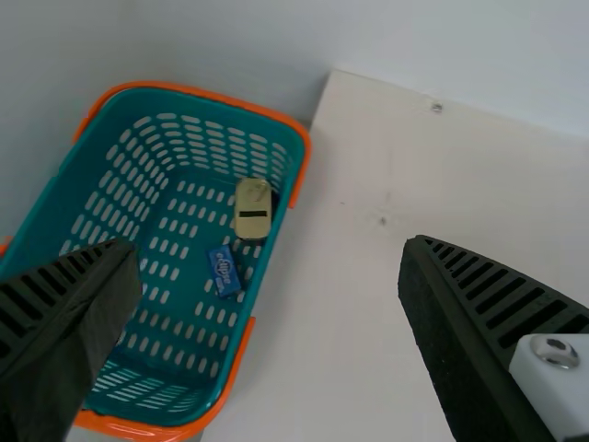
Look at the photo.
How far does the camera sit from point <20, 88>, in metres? 0.459 m
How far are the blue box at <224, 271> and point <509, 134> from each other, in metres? 0.473 m
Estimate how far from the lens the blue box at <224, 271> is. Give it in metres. 0.550 m
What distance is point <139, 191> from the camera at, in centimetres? 54.2 cm
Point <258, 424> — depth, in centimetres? 36.9 cm
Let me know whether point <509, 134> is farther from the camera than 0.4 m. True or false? True
